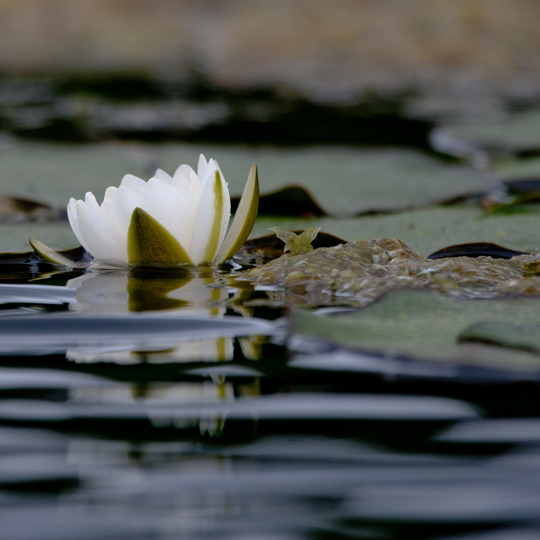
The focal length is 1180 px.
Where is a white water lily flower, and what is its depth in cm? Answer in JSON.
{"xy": [162, 219], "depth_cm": 47.6}
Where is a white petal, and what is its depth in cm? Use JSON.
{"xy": [209, 221], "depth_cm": 48.0}
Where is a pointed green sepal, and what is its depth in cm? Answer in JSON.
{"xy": [241, 219], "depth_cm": 48.4}
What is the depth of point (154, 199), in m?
0.471
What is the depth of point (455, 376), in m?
0.378
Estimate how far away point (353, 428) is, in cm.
35.5
